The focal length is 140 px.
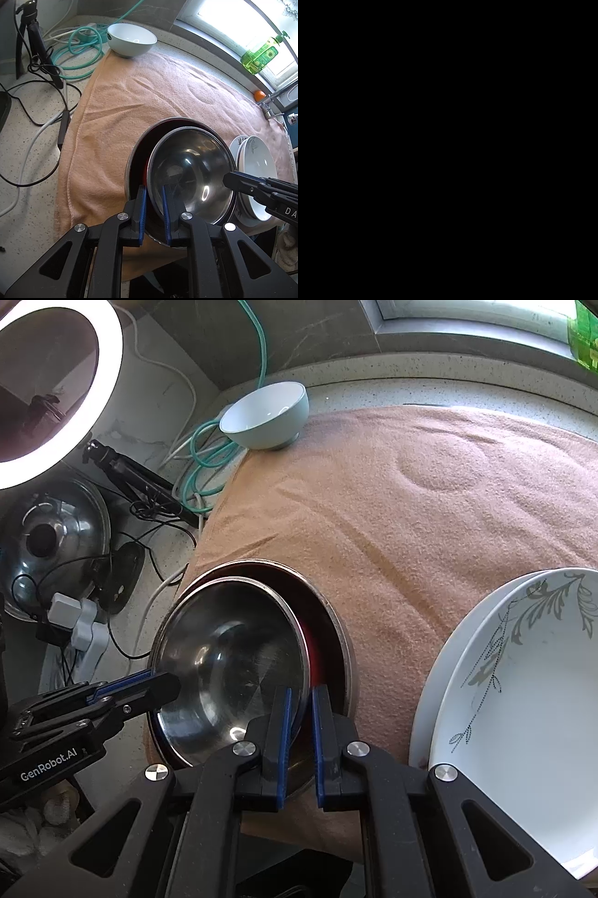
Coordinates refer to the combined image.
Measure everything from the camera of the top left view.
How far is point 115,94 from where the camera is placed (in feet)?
0.709

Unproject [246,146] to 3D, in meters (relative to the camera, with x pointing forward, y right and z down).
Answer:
(0.237, 0.197, -0.006)

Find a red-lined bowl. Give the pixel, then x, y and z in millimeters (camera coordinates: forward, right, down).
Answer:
(137, 158), at (123, -10, 8)

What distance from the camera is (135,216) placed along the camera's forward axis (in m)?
0.077

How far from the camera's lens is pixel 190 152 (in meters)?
0.161

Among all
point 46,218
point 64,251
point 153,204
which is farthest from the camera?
point 46,218

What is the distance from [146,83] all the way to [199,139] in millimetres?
159

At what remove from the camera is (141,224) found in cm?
7.3

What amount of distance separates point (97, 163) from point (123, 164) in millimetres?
37

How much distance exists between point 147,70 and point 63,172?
24.6 cm

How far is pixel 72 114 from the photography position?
0.217 meters

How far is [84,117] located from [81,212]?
0.129 meters

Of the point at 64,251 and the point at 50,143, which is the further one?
the point at 50,143

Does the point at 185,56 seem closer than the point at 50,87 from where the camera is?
No

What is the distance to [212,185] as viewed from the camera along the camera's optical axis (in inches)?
6.15

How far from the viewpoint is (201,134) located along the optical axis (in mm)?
150

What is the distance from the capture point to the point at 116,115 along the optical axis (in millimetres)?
206

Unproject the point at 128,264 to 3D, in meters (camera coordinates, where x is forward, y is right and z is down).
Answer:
(0.149, -0.031, 0.162)
